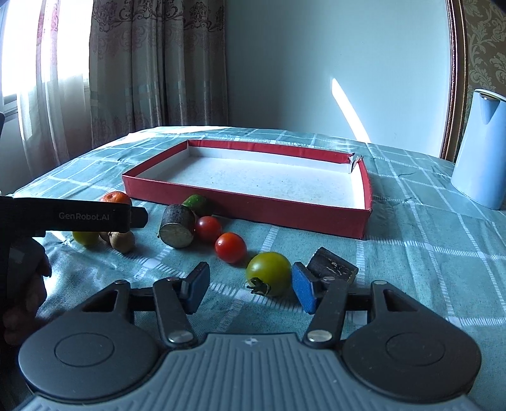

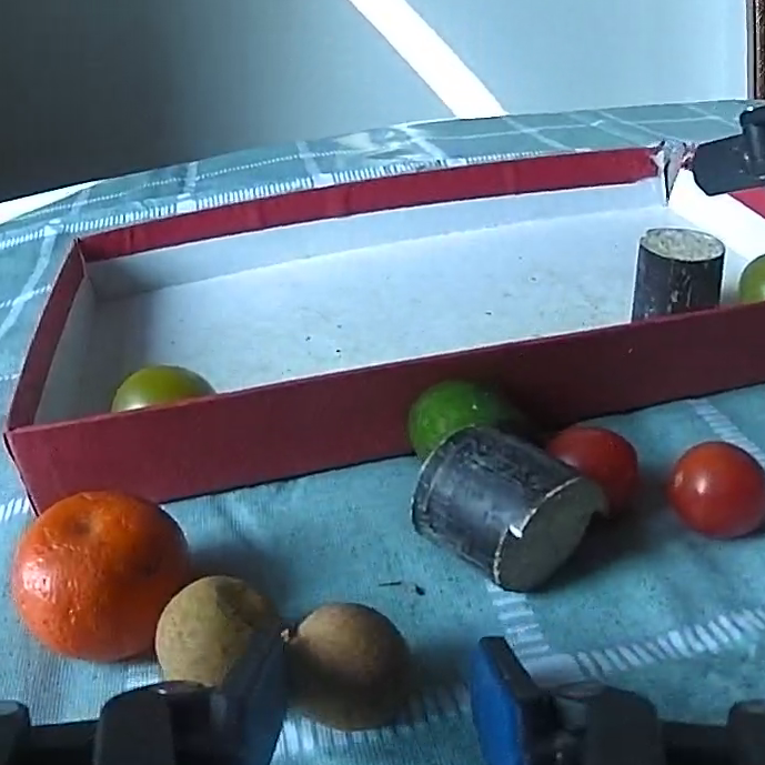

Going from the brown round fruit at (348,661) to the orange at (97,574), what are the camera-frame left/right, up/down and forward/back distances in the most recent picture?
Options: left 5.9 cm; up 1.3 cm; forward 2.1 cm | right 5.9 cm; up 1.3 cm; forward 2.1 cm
left 5.9 cm; up 1.3 cm; forward 2.1 cm
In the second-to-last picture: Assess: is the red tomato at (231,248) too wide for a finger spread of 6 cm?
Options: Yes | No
No
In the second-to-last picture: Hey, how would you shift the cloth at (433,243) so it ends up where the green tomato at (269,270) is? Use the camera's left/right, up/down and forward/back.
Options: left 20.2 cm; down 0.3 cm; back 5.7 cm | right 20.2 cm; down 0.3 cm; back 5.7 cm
left 20.2 cm; down 0.3 cm; back 5.7 cm
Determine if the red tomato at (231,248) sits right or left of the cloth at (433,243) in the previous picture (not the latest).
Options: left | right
left
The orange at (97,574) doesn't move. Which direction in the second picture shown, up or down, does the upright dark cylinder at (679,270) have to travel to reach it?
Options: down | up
down
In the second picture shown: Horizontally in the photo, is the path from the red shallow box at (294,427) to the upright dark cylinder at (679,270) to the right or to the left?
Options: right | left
right
